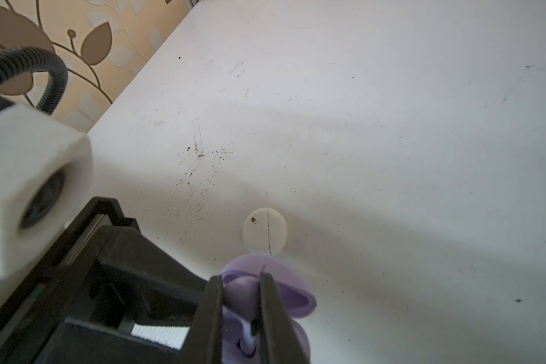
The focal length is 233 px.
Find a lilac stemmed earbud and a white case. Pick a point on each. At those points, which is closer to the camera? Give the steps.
Lilac stemmed earbud: at (241, 296), depth ≈ 9.1 cm
White case: at (265, 231), depth ≈ 24.6 cm
Depths: 9.1 < 24.6
Closer to the camera: lilac stemmed earbud
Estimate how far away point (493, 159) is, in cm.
22.2
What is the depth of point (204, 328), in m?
0.066
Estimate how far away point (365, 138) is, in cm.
28.1
